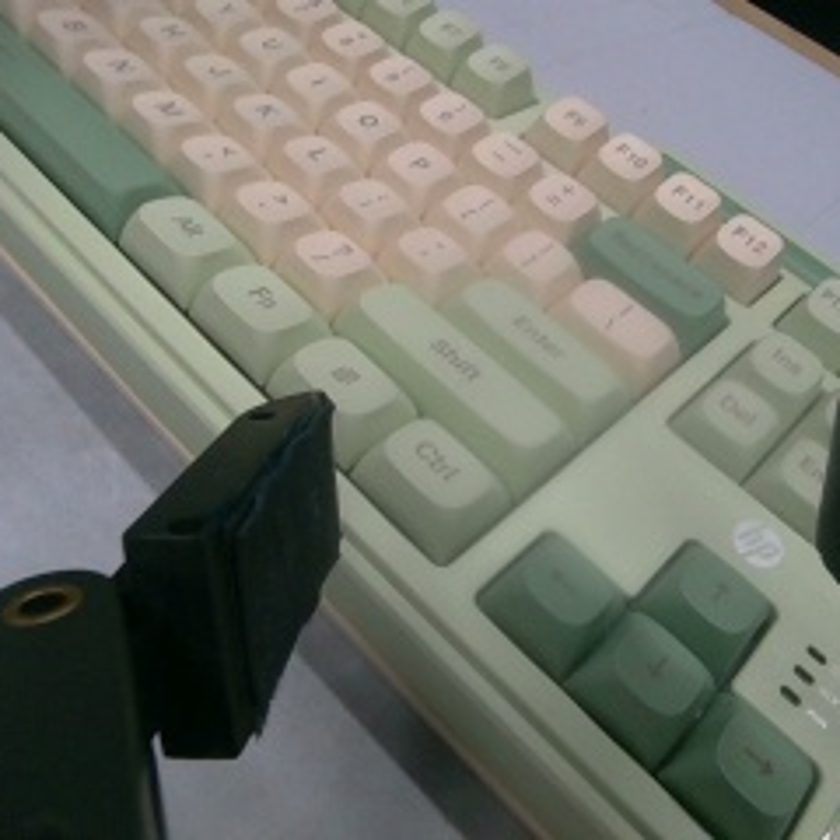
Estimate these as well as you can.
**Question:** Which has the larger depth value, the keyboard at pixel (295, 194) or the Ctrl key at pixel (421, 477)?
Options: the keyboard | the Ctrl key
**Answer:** the keyboard

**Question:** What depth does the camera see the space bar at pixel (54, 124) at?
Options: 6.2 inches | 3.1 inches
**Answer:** 6.2 inches

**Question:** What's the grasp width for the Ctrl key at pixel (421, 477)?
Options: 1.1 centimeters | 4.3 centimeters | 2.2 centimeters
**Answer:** 2.2 centimeters

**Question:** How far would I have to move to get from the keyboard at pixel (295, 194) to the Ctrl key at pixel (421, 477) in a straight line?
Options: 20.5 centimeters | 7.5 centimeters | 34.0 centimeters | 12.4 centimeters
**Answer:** 7.5 centimeters

